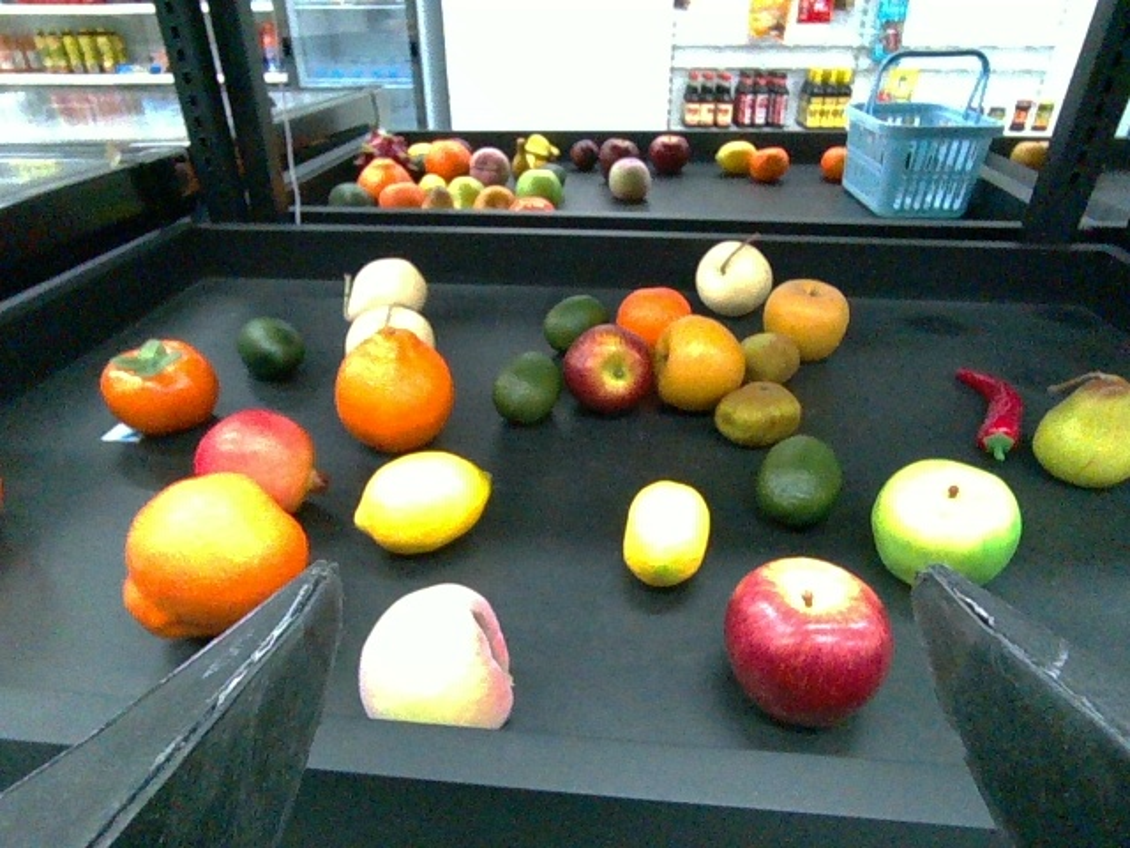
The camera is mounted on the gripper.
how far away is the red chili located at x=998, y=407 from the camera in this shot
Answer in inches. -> 24.9 inches.
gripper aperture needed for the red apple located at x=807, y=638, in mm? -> 81 millimetres.
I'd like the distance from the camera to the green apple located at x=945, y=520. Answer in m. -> 0.430 metres.
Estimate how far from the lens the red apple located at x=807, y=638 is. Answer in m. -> 0.338 metres.
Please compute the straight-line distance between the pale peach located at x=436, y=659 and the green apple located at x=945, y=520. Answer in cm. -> 31.5 centimetres.
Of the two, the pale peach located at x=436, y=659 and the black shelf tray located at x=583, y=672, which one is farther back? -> The black shelf tray.
